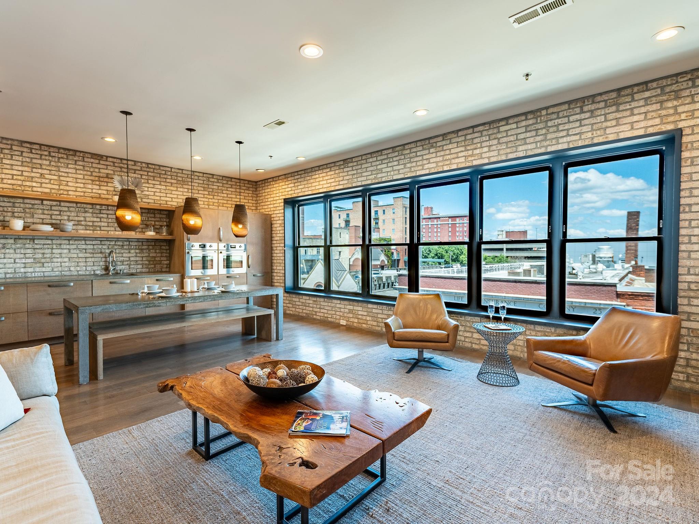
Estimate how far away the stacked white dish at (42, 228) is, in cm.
521.1
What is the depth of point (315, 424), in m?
1.742
